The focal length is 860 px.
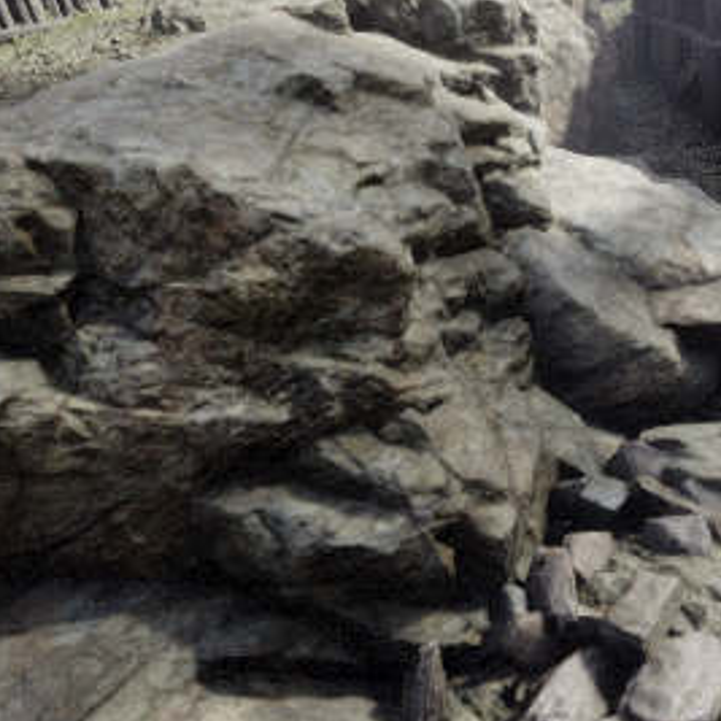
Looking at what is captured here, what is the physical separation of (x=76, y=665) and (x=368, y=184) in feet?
20.0

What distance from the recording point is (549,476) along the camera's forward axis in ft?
35.3

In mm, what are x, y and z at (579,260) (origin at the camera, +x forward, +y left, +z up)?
(12902, -3406, 1565)

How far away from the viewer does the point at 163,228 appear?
28.8 feet

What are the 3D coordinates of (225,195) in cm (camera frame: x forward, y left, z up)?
(868, 128, 165)

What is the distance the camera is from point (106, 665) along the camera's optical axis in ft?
29.2

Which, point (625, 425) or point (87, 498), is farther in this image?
point (625, 425)

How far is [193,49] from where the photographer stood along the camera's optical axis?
40.0 ft

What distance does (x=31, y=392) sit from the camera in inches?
340

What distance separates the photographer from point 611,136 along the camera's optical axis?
70.6 ft

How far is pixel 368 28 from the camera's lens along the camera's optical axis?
14.7m

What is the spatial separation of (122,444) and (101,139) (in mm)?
3041

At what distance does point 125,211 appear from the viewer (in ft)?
28.7

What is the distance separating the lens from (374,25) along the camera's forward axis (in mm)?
14691

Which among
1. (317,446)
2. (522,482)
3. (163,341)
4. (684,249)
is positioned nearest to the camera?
(163,341)

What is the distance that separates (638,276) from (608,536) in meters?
4.64

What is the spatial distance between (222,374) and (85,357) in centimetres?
129

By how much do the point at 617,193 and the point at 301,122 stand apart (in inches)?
281

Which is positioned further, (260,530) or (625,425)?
(625,425)

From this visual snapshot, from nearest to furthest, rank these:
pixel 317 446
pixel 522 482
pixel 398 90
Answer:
1. pixel 317 446
2. pixel 522 482
3. pixel 398 90

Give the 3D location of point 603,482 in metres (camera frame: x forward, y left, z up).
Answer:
(10.73, -3.12, -1.51)

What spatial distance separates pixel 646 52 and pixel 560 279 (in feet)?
51.4

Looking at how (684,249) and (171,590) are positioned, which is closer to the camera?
(171,590)
